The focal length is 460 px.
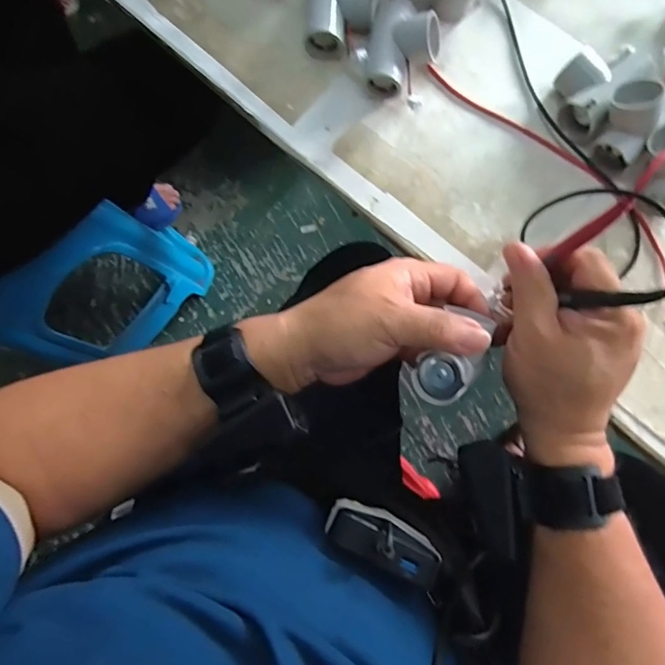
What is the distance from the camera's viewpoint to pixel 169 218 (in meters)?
1.039

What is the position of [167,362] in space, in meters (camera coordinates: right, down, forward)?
(-0.105, 0.018, 0.307)

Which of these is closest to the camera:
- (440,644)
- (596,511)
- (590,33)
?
(596,511)

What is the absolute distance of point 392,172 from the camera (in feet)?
1.207

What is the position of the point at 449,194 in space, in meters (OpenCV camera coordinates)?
(0.095, -0.112, 0.361)

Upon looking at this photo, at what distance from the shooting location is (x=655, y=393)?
32.7cm

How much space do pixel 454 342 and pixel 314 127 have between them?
224mm

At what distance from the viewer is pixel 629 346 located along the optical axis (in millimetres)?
253

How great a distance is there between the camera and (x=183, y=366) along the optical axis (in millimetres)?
305

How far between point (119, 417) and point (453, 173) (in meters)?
0.302

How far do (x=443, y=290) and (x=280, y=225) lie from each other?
35.23 inches

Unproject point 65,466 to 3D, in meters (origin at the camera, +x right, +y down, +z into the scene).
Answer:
(-0.164, 0.082, 0.304)

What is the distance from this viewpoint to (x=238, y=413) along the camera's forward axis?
1.004 ft

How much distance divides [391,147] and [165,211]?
0.775 m

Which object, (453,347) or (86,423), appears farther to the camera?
(86,423)

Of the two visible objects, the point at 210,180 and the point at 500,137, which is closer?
the point at 500,137

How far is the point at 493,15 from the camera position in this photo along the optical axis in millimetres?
379

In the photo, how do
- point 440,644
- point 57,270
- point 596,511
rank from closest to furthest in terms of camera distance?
point 596,511
point 440,644
point 57,270

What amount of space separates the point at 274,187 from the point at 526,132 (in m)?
0.883

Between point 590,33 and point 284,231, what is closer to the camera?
point 590,33

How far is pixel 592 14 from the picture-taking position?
37.5 centimetres

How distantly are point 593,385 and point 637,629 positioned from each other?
0.129 meters

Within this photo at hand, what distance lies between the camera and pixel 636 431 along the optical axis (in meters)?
0.327
